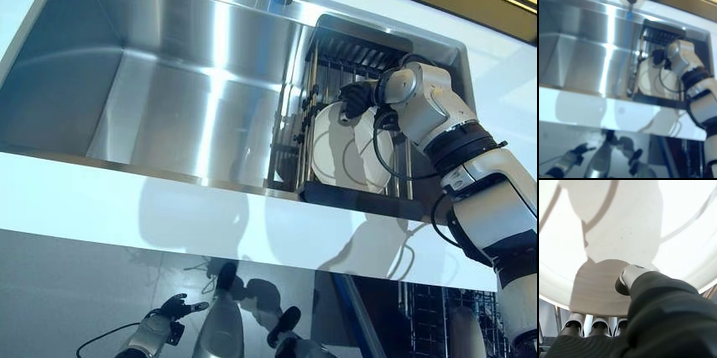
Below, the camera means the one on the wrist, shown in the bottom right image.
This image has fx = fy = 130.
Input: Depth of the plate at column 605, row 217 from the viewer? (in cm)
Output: ~11.1 cm.
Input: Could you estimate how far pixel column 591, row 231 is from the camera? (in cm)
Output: ~11.2 cm.
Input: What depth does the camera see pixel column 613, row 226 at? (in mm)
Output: ~114 mm.
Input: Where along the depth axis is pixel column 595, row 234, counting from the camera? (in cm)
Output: ~11.3 cm.
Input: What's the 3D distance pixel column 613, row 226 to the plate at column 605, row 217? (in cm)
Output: ~1.1 cm.
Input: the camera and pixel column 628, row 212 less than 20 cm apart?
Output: Yes.
